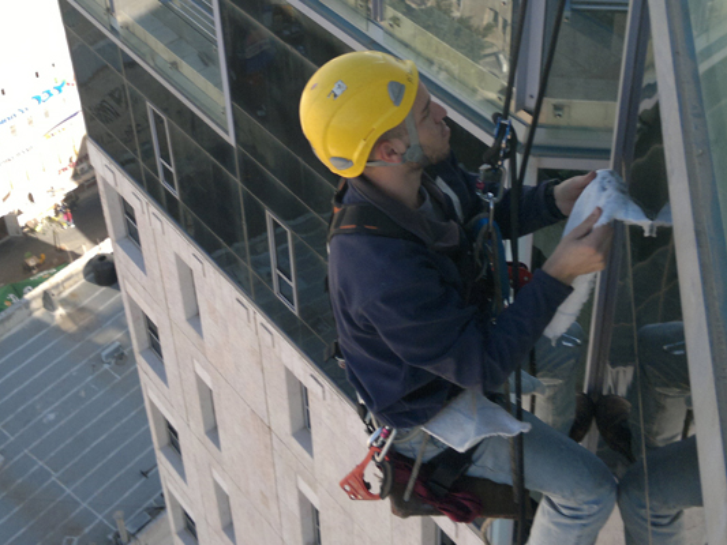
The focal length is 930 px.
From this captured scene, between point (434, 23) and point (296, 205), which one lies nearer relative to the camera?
point (434, 23)

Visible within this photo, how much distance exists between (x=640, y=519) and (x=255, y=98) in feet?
22.1

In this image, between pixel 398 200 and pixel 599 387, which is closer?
pixel 398 200

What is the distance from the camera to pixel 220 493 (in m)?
17.2

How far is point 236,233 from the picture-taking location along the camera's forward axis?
1254cm

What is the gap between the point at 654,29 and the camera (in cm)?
422

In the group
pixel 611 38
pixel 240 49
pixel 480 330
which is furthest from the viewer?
pixel 240 49

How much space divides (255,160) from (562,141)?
18.0 ft

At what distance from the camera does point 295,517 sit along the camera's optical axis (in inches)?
561

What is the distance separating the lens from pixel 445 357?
4894mm

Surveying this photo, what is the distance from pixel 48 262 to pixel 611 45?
36.5 m

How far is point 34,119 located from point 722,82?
121 feet

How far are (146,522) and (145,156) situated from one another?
15658mm

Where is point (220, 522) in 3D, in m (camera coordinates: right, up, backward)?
(-2.68, -4.69, -17.45)

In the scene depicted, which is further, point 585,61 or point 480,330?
point 585,61

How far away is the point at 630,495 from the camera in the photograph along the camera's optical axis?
584 cm

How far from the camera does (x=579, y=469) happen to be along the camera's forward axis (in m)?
5.70

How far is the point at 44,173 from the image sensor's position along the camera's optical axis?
38768 millimetres

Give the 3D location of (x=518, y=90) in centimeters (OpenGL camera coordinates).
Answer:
(110, 129, -663)

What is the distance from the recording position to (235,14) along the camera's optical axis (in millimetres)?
10401

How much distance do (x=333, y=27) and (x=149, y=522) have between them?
2102 cm

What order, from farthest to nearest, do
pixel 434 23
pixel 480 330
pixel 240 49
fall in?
pixel 240 49 → pixel 434 23 → pixel 480 330

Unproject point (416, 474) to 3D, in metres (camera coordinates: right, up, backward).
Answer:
(0.35, -1.32, -6.09)
